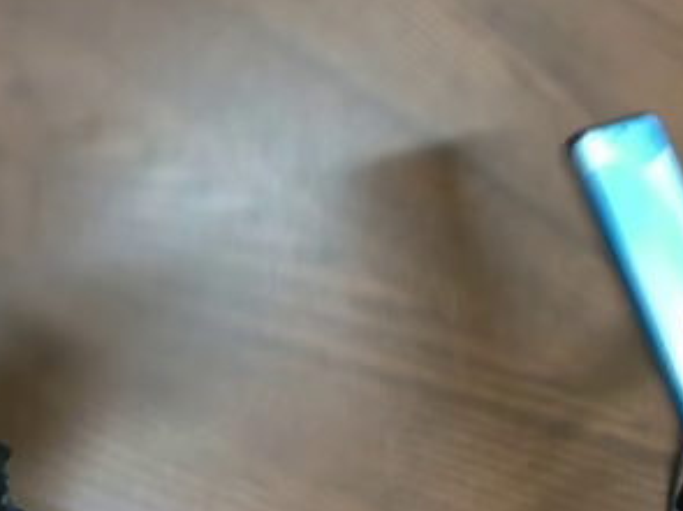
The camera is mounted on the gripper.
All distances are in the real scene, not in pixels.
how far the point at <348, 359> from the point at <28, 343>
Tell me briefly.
About 168 mm apart.
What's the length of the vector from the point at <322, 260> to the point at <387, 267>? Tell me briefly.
approx 39 mm
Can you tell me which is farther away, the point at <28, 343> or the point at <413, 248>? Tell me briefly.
The point at <413, 248>, it's more distant.
